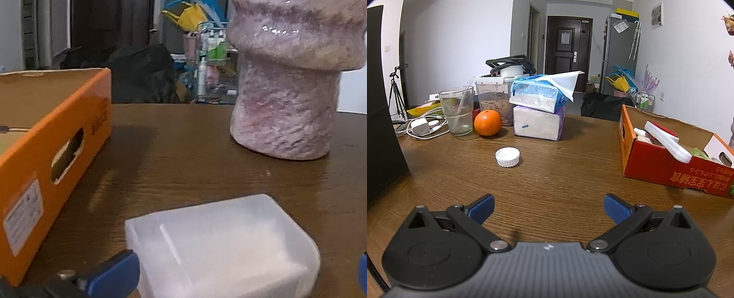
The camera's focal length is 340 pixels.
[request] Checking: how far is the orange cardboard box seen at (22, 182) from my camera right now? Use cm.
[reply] 17.8
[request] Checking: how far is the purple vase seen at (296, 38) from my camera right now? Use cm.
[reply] 25.0
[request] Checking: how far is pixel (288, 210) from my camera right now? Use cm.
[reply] 24.5
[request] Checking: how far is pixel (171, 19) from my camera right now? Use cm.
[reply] 267.6
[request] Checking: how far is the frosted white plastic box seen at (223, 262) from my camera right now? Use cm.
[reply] 14.6
